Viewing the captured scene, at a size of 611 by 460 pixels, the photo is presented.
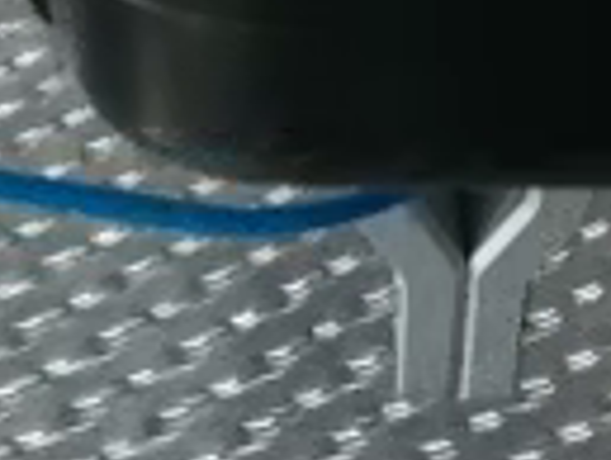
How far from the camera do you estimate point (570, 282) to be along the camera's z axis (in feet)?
1.136

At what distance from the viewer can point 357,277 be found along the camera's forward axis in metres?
0.350

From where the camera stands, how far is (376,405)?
32.6 centimetres

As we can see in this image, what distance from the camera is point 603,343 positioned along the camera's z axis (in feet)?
1.104

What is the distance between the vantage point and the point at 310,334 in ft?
1.119

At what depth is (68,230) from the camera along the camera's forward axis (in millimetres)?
365

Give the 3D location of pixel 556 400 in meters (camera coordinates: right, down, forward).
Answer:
(0.057, 0.039, 0.324)

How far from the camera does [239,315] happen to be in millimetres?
345

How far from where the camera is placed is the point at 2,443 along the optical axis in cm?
32.4

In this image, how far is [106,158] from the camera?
0.381 meters
